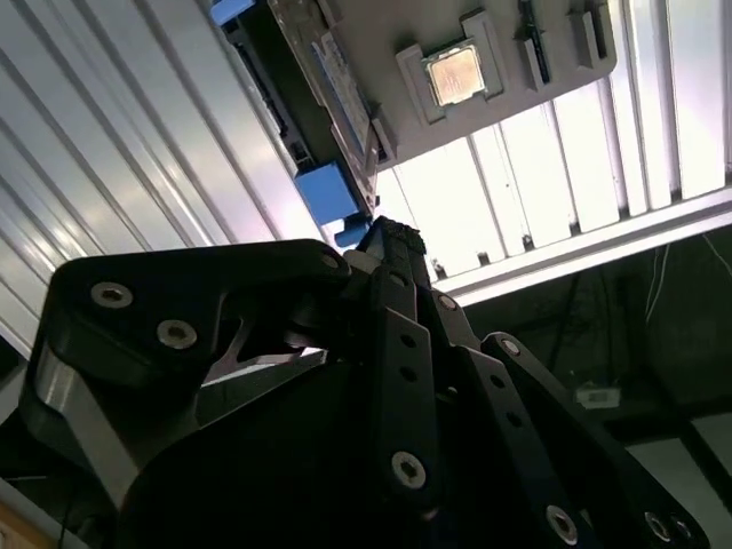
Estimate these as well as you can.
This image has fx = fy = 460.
The point at x=431, y=327 vs the small square CPU chip at x=456, y=77: is the first one farther from the camera?
A: No
B: Yes
-> A
Check if the disk at x=324, y=192 is closer to camera than the grey holder at x=378, y=36.
A: No
B: Yes
-> B
Give the depth of the point at x=263, y=418 relative to the camera.
A: 2 centimeters
B: 4 centimeters
C: 7 centimeters
D: 14 centimeters
-> C
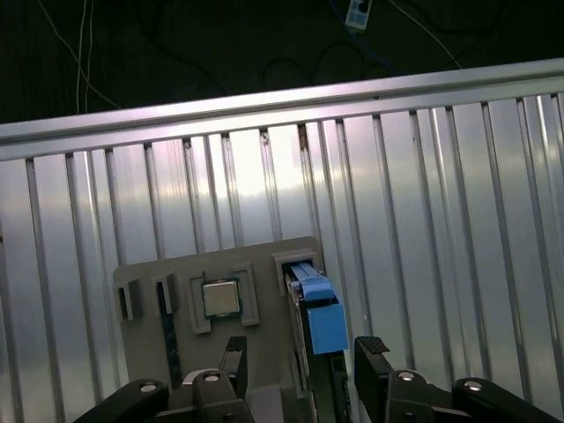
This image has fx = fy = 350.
The disk at x=318, y=309 vs the CPU chip at x=220, y=298: is the first one farther from the camera?
A: No
B: Yes
-> A
Check if the point at x=317, y=302 is closer to camera than the point at x=343, y=234.
A: Yes
B: No
-> A
Give the depth of the point at x=109, y=204 relative to the camera.
A: 36 centimeters
B: 51 centimeters
C: 18 centimeters
D: 25 centimeters
-> A
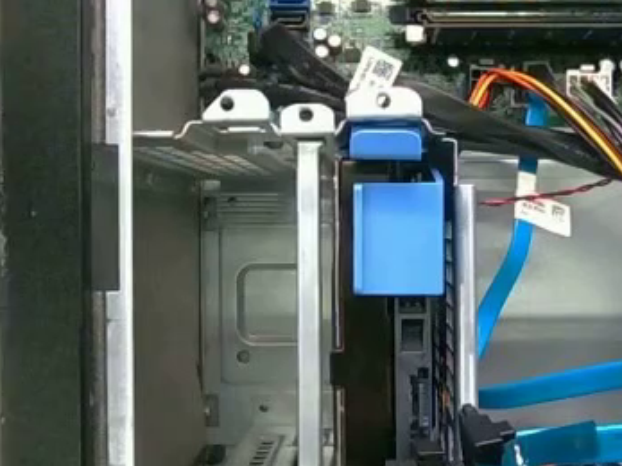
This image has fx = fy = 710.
The point at x=289, y=339 vs the metal drive cage at x=259, y=112: is the first one farther from the camera?
A: Yes
B: No
-> A
Check if the point at x=561, y=85 is closer to camera than the point at x=440, y=310.
A: No
B: Yes
-> A
Give the depth of the disk at x=402, y=355 relative to the camera.
A: 79 centimeters
B: 36 centimeters
C: 8 centimeters
D: 17 centimeters
-> D
